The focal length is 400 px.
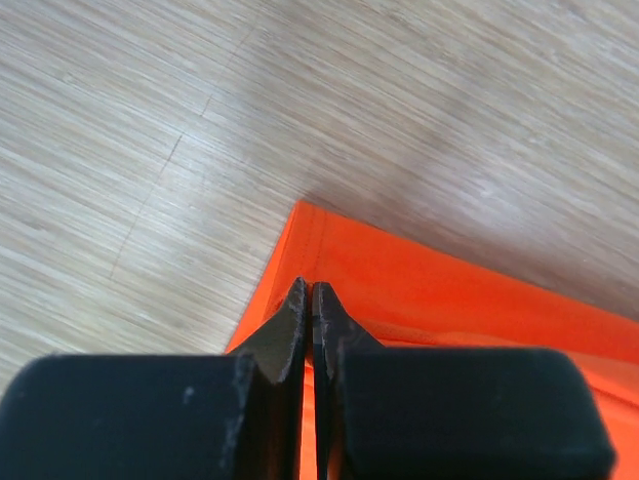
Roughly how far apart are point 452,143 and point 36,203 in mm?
233

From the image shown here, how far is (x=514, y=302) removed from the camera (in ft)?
0.707

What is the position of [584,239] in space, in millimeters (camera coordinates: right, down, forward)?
(140, 0, 210)

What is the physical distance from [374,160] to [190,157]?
9.7cm

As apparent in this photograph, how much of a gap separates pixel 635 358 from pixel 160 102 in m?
0.292

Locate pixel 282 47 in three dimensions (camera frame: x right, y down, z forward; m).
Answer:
(-0.018, -0.091, 0.191)

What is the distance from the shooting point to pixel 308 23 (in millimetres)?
186

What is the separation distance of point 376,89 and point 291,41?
0.046 meters

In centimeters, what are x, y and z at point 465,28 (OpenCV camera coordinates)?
(6.6, -9.6, 18.1)

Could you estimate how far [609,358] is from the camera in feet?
0.719

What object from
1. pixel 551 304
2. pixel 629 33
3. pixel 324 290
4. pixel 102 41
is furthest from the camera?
pixel 551 304

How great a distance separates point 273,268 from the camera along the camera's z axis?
222mm

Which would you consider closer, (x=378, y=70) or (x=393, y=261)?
(x=378, y=70)

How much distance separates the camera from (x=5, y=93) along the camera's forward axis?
21.0 centimetres

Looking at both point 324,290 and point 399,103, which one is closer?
point 324,290

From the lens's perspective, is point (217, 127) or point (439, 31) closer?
point (439, 31)

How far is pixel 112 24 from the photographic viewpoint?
0.634ft

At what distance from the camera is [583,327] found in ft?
0.713

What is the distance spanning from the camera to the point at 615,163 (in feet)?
0.642

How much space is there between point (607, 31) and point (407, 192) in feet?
0.367

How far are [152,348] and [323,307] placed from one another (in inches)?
7.45

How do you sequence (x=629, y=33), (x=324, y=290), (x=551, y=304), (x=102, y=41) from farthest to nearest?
(x=551, y=304) → (x=102, y=41) → (x=629, y=33) → (x=324, y=290)

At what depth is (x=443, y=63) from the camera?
7.36 inches
